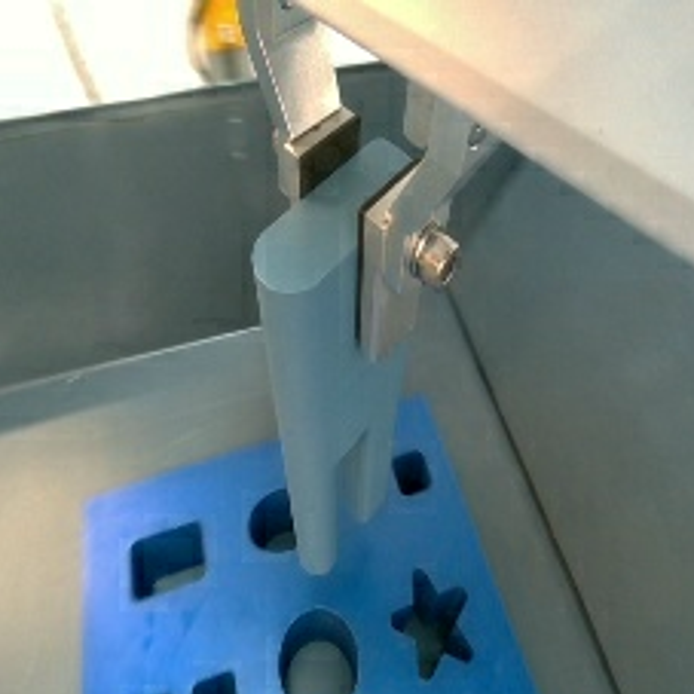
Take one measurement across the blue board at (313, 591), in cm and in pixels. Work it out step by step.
Physical span ~ 23.4 cm
Endpoints: (87, 591), (496, 591)
Span in the image = 496 - 87 = 409 px
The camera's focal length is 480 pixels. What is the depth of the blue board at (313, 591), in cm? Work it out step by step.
Depth = focal length * physical span / span in the image = 480 * 23.4 / 409 = 27.5 cm
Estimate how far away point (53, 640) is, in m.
0.30
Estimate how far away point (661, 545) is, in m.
0.29
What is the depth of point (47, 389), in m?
0.39
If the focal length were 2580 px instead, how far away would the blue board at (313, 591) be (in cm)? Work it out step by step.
Depth = focal length * physical span / span in the image = 2580 * 23.4 / 409 = 147.6 cm
